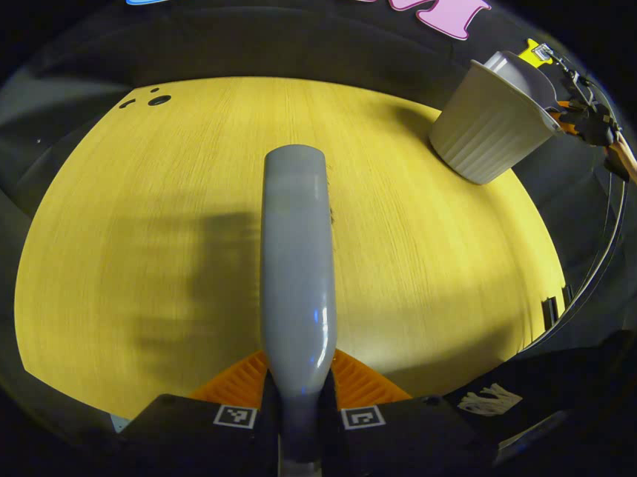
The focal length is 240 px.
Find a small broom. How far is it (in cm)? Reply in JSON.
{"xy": [297, 267], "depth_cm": 11.4}
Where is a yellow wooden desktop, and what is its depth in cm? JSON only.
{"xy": [139, 252], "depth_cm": 22.6}
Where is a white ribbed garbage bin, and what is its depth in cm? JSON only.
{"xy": [483, 129], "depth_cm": 27.1}
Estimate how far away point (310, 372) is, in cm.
9.6
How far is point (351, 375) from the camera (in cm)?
10.1
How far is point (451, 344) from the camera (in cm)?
22.8
